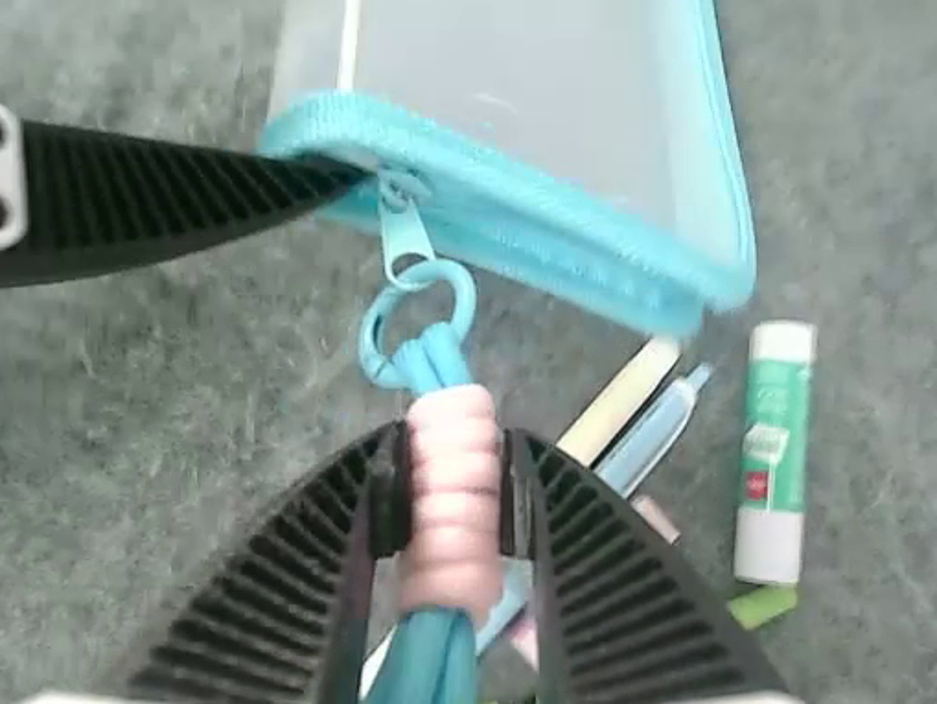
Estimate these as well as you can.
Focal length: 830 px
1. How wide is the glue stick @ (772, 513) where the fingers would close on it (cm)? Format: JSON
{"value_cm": 2}
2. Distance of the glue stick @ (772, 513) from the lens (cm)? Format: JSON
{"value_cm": 26}
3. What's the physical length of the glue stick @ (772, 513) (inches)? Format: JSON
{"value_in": 3}
